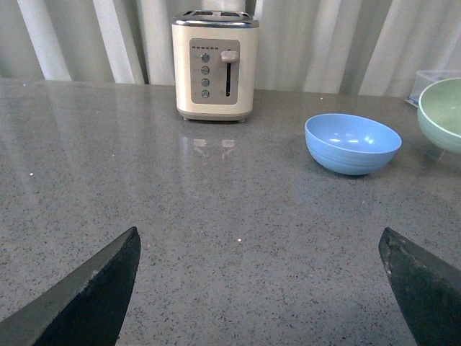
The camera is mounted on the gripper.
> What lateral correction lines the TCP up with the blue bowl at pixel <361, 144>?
Maybe 8.1 inches right.
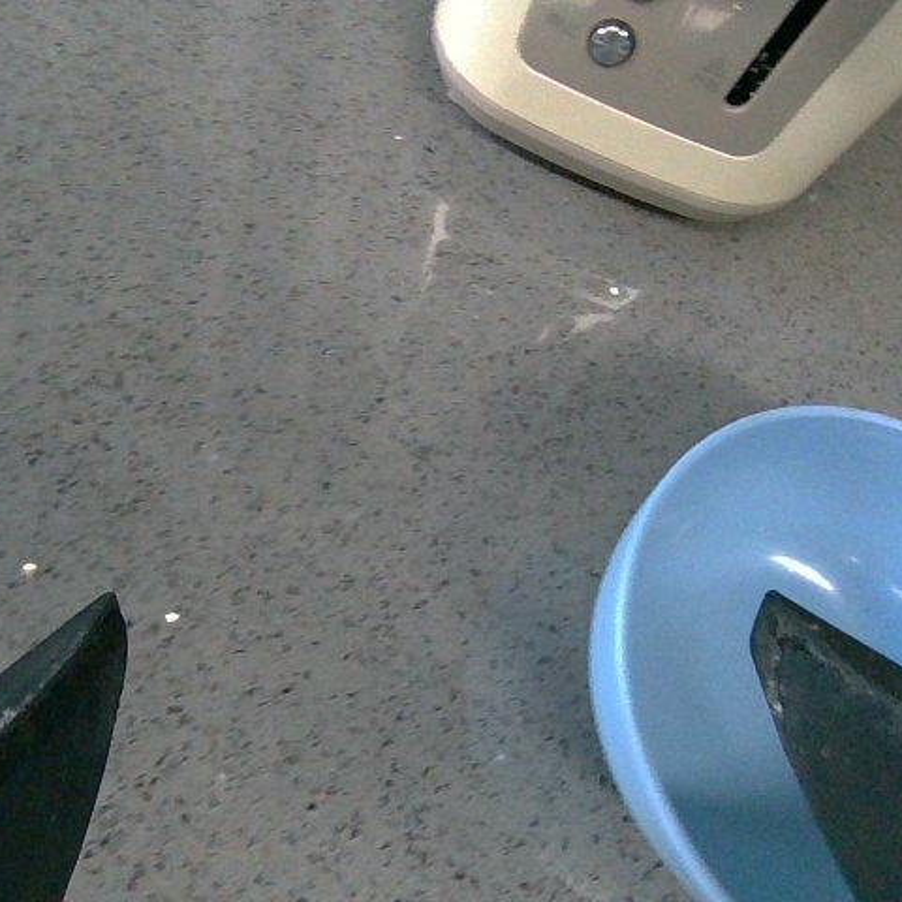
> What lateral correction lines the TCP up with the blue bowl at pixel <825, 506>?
Maybe 5.0 inches right.
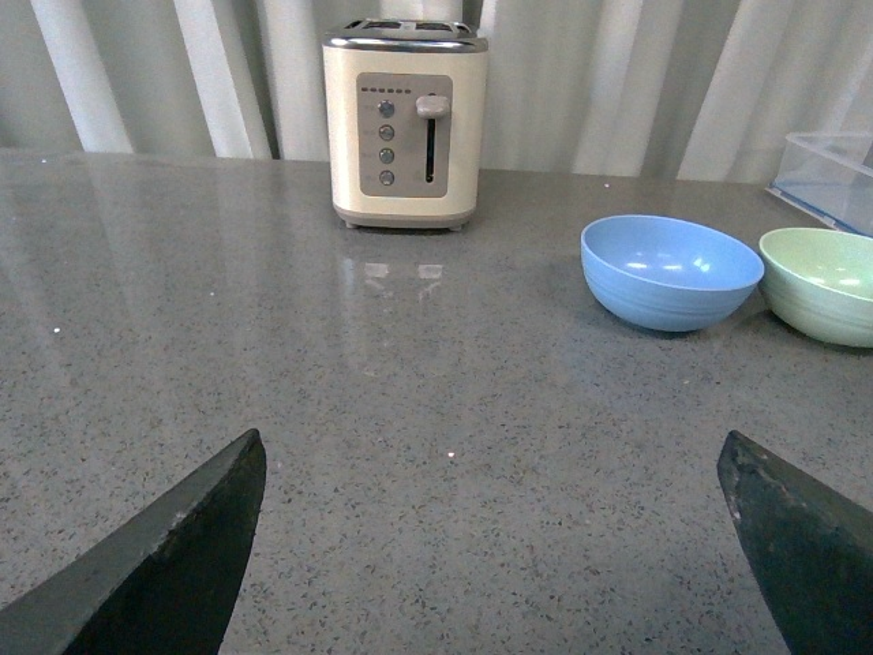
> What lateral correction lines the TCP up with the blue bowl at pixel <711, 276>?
Maybe 8.6 inches right.
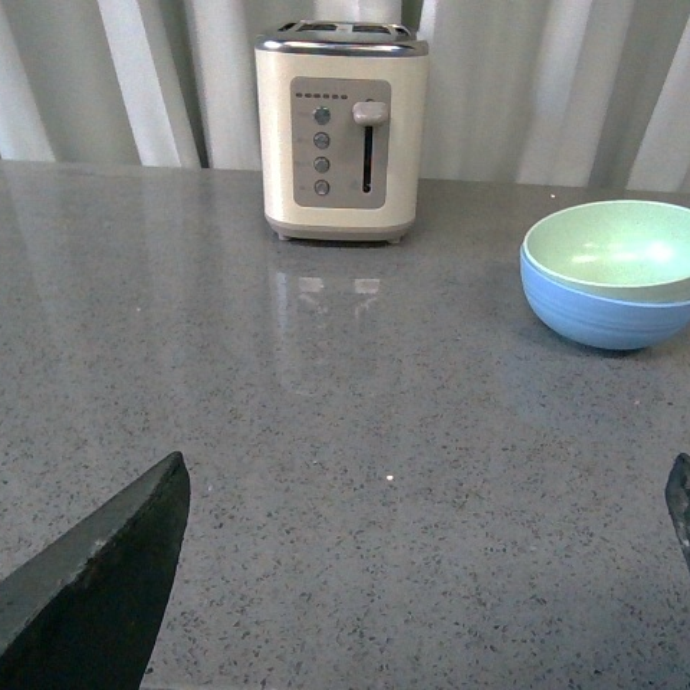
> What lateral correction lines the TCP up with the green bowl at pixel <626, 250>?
Maybe 7.9 inches right.
